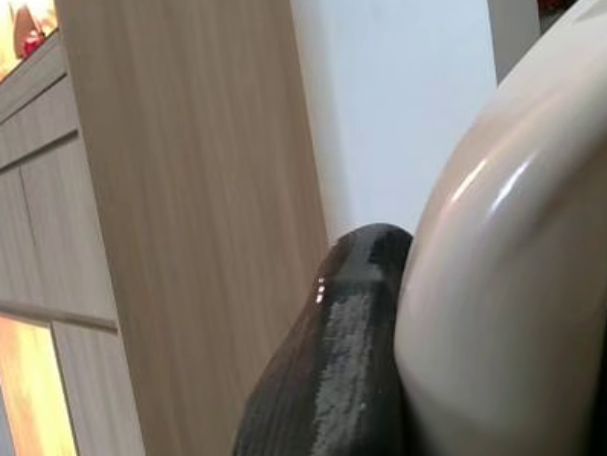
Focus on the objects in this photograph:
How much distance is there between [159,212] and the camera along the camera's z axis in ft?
3.489

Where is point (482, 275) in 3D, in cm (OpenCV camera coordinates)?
(1.6, 0.4, 5.4)

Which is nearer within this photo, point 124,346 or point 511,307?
point 511,307

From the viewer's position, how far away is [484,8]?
2.996ft

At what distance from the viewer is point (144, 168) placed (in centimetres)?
104.3

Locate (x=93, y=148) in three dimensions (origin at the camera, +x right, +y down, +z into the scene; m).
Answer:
(-0.318, -0.122, 0.996)

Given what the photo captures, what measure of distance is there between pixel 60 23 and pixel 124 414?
0.628m

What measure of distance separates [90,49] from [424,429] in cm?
102.0

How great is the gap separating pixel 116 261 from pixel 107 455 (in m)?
0.414

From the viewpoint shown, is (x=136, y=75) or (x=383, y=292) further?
(x=136, y=75)

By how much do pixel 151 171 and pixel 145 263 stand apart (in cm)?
15.0

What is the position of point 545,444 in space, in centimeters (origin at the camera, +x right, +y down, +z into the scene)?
(2.3, 2.1, 5.7)

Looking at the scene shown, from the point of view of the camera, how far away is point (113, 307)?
102.2 cm

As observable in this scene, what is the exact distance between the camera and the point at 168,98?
1.062 meters

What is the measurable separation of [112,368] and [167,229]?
0.250 metres

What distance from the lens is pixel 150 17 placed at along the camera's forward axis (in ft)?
3.393

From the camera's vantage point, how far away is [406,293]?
6.0 centimetres

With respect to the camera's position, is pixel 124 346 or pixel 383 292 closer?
pixel 383 292

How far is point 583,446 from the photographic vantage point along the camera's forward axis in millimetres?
59

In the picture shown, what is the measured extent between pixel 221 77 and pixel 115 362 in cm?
52.0

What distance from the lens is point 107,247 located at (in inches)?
39.82
